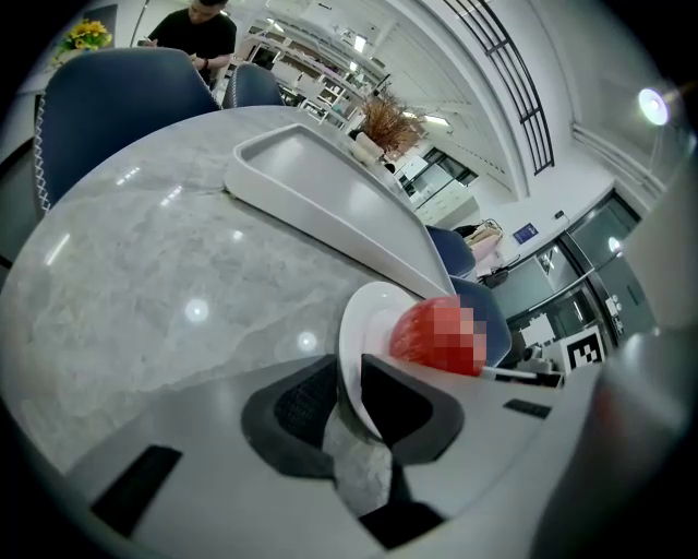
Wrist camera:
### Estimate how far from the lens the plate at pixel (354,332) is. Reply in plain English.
Close to 13.3cm.

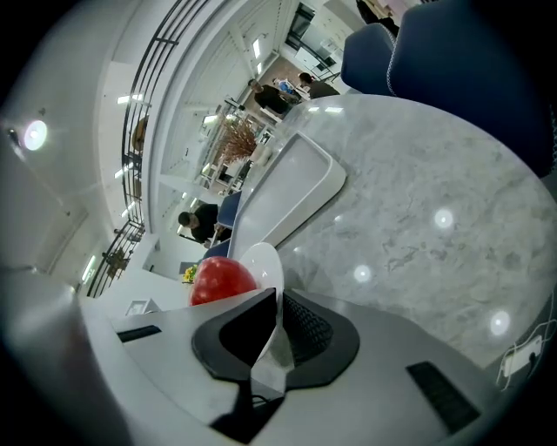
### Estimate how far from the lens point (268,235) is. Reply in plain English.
Close to 20.3cm.

